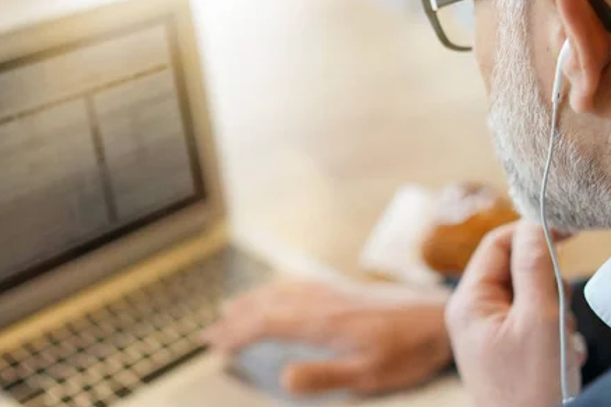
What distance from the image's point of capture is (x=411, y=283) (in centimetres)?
101

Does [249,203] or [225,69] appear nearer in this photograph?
[249,203]

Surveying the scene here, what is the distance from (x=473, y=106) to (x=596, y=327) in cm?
57

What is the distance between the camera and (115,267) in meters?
0.99

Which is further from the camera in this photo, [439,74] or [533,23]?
[439,74]

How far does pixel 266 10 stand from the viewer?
167 cm

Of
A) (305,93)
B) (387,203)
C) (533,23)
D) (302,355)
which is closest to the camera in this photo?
(533,23)

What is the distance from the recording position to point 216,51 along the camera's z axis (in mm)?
1551

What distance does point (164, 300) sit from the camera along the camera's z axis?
3.16ft

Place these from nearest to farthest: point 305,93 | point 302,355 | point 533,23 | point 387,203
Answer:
1. point 533,23
2. point 302,355
3. point 387,203
4. point 305,93

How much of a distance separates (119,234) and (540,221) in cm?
45

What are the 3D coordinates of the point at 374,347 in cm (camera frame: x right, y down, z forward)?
(6, 14, 88)

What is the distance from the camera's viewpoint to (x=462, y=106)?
4.51ft

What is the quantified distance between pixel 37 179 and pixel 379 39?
0.82m

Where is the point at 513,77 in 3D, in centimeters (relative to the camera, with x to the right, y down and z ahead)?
(15, -9, 68)

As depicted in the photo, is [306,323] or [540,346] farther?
[306,323]

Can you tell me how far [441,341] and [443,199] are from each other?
242mm

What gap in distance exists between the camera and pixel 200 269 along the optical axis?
101 centimetres

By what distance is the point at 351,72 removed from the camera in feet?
4.85

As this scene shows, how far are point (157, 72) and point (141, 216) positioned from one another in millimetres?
155

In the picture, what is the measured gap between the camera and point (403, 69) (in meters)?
1.49

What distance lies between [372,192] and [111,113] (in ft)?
1.25

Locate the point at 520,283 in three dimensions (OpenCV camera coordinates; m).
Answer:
(0.18, 0.07, 0.78)
